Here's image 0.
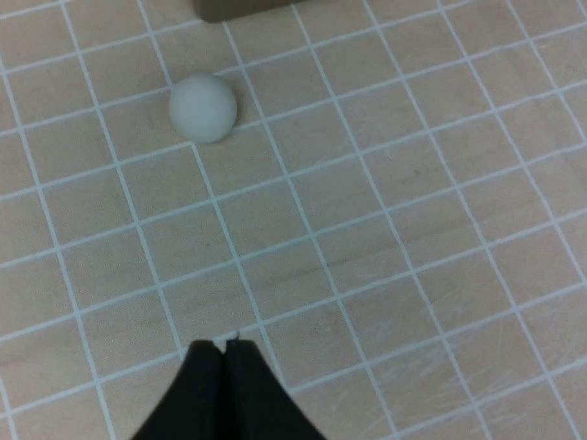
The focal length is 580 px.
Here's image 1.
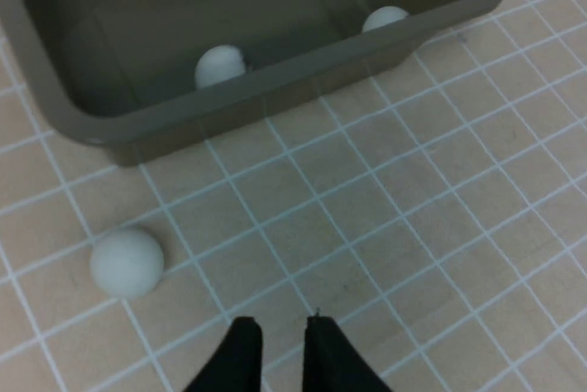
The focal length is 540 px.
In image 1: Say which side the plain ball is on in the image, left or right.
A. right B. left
B

